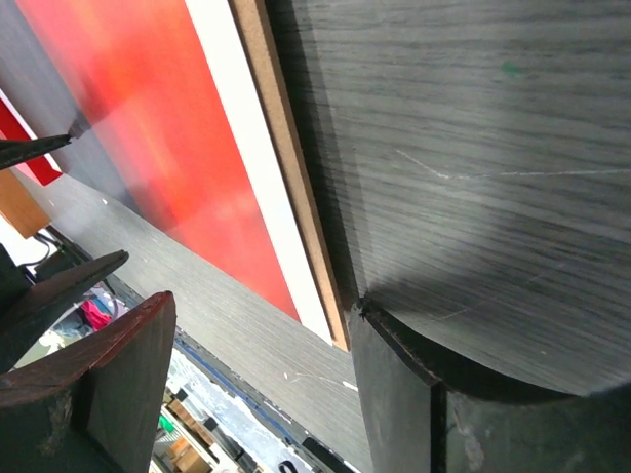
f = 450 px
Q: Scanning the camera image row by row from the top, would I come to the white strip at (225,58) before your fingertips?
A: Yes.
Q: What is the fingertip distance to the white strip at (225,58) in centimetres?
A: 7.8 cm.
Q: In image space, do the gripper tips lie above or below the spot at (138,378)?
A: Above.
